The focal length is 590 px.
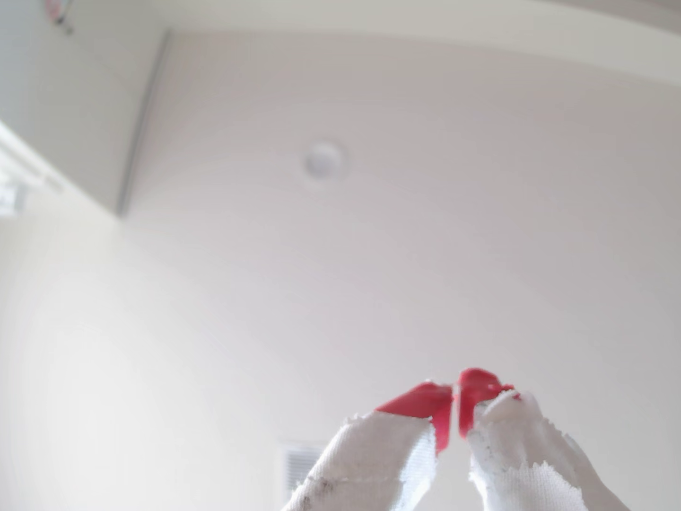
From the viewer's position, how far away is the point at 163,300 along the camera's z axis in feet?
2.577

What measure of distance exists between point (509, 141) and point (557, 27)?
0.666 ft

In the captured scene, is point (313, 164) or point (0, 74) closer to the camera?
point (0, 74)

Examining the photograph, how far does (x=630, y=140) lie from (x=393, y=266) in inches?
16.89

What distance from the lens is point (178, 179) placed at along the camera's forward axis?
0.820m

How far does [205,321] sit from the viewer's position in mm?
777

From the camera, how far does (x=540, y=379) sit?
2.439ft

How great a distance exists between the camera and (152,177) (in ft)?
2.700

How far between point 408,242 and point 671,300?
0.410 m

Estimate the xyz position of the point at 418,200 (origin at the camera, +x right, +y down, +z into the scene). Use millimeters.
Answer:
(107, -76, 799)

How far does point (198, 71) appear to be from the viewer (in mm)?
857

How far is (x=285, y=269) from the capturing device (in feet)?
2.582

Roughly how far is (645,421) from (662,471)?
0.091m

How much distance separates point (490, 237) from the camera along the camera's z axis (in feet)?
2.576

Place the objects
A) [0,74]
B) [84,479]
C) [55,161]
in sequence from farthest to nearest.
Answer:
[84,479]
[55,161]
[0,74]

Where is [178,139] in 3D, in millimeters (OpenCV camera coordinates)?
(-249, -175, 833)

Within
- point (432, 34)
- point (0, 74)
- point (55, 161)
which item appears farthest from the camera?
point (432, 34)

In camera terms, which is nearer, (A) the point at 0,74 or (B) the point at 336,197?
(A) the point at 0,74

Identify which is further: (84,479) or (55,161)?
(84,479)

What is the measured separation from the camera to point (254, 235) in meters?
0.798

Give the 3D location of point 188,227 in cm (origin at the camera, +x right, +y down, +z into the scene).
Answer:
(-21.8, -4.0, 80.4)

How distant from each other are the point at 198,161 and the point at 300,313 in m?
0.272

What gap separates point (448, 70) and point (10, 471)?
0.983 meters
